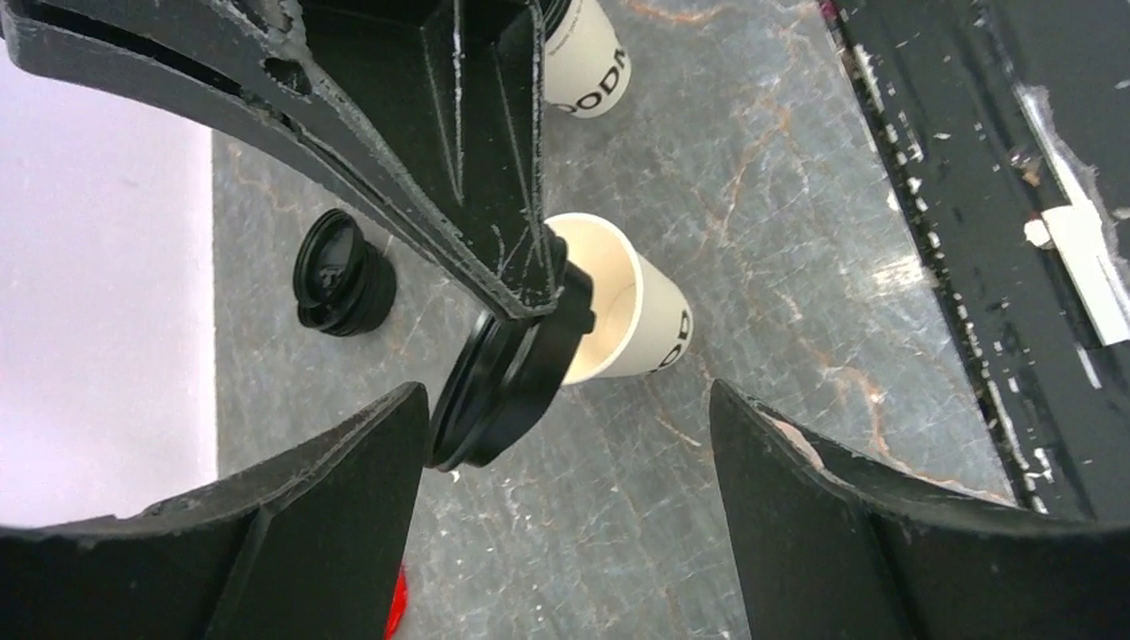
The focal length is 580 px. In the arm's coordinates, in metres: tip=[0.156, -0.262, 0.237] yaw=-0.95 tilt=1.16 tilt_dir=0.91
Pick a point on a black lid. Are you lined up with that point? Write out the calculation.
Black lid: pixel (516, 359)
Spot straight below the gripper: (786, 413)
Gap right in the picture ≈ -0.015 m
Gap up in the picture ≈ 0.010 m
Picture right, in the arm's axes = (cos(yaw), sin(yaw)) = (cos(-0.95), sin(-0.95)) = (0.582, -0.813)
Picture up, in the arm's axes = (-sin(yaw), cos(yaw)) = (0.813, 0.582)
Move = gap right × picture right + gap up × picture up = -0.015 × (0.582, -0.813) + 0.010 × (0.813, 0.582) = (-0.001, 0.018) m
Goal = tip + move = (0.156, -0.262) + (-0.001, 0.018) = (0.155, -0.244) m
Distance to move = √((-0.001)² + 0.018²) = 0.018 m
Lined up (within 0.02 m)? 0.018 < 0.02, so yes
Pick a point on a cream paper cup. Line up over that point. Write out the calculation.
Cream paper cup: pixel (637, 340)
Spot straight below the gripper: (786, 413)
Gap right in the picture ≈ -0.045 m
Gap up in the picture ≈ 0.035 m
Picture right, in the arm's axes = (cos(yaw), sin(yaw)) = (cos(-0.95), sin(-0.95)) = (0.582, -0.813)
Picture up, in the arm's axes = (-sin(yaw), cos(yaw)) = (0.813, 0.582)
Move = gap right × picture right + gap up × picture up = -0.045 × (0.582, -0.813) + 0.035 × (0.813, 0.582) = (0.002, 0.057) m
Goal = tip + move = (0.156, -0.262) + (0.002, 0.057) = (0.158, -0.205) m
Distance to move = √(0.002² + 0.057²) = 0.057 m
Lined up before moving (within 0.02 m)? 0.057 ≥ 0.02, so no
